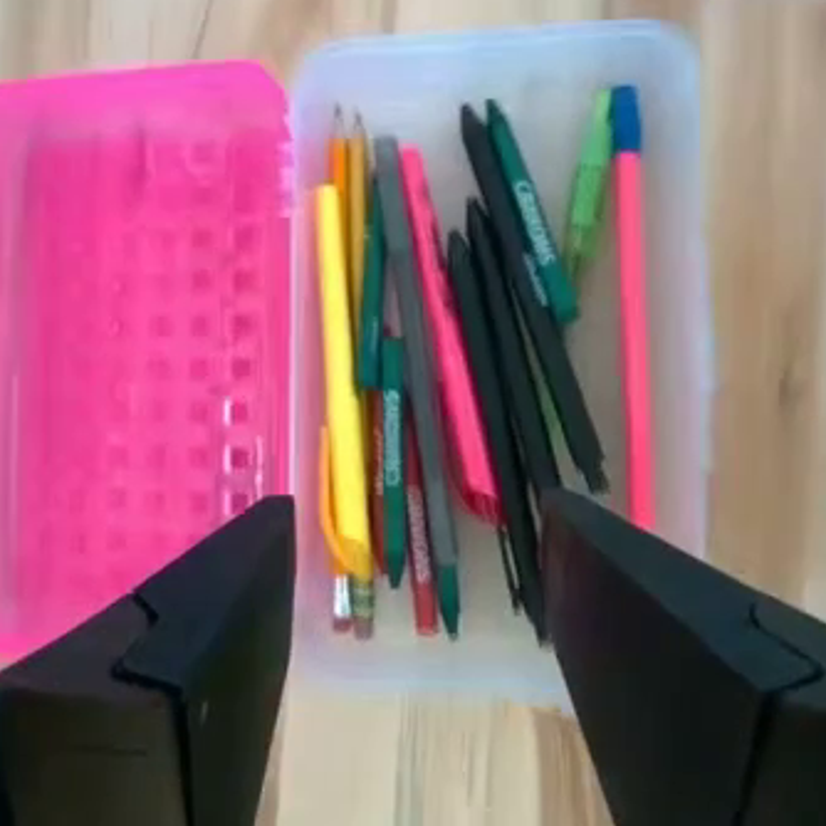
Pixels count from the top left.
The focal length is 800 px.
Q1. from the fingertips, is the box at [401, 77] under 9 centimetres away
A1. No.

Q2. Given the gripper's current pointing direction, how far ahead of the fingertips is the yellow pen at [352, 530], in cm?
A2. The forward distance from the fingertips along the tool axis to the yellow pen at [352, 530] is 14.7 centimetres.

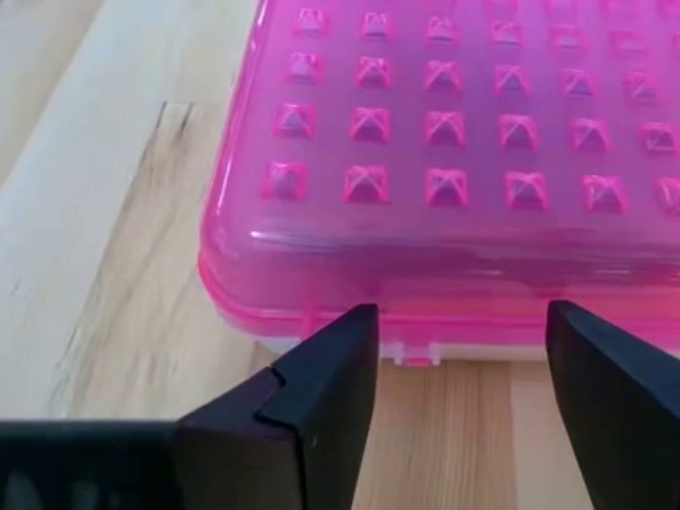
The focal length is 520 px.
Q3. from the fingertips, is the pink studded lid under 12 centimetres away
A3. Yes.

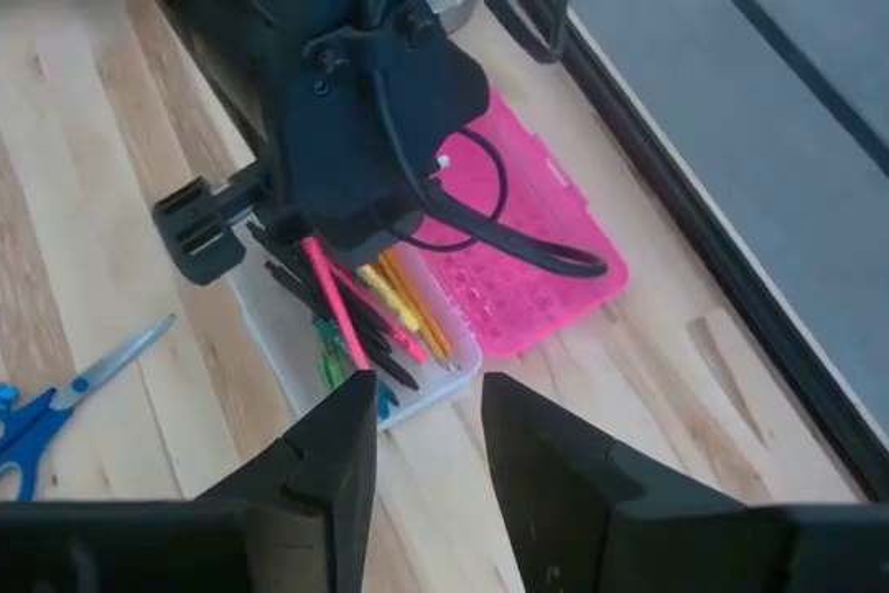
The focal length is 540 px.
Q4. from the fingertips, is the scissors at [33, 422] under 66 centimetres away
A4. Yes.

